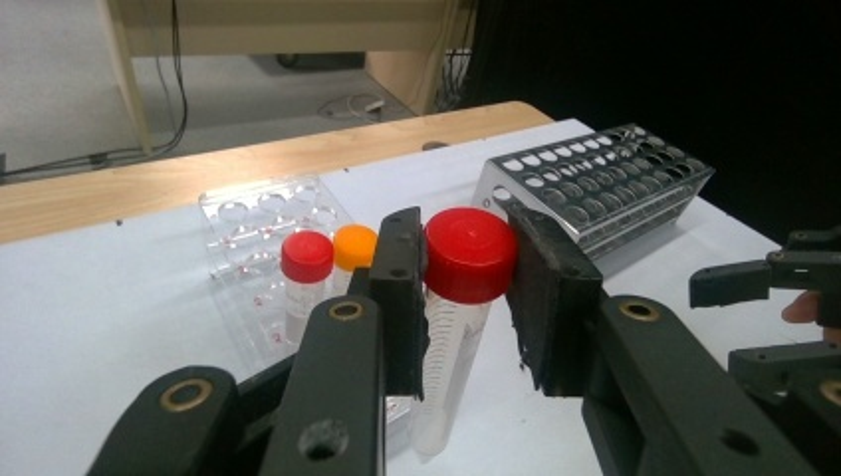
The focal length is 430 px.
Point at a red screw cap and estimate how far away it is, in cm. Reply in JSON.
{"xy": [308, 246], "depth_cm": 17.2}
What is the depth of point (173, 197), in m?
0.388
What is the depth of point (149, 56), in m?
1.284
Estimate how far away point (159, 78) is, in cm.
183.0
